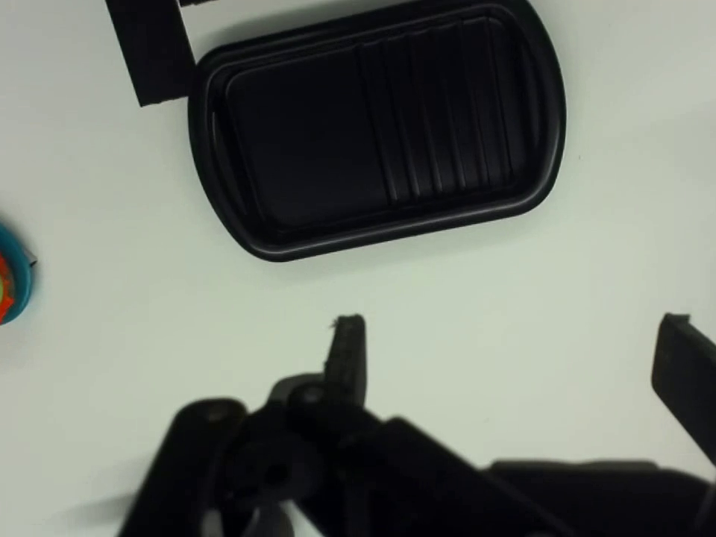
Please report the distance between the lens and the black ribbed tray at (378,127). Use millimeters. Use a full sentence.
The black ribbed tray at (378,127) is at a depth of 400 millimeters.
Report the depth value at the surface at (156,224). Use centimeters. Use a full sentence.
The surface at (156,224) sits 44.4 centimeters from the camera.
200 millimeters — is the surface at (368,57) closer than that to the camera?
Nope
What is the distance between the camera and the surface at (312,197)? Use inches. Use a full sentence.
The camera sees the surface at (312,197) at a depth of 16.6 inches.
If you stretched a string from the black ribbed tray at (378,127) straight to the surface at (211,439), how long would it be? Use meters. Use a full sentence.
A straight line from the black ribbed tray at (378,127) to the surface at (211,439) would be 0.329 meters long.
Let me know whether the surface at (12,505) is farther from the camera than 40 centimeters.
Yep
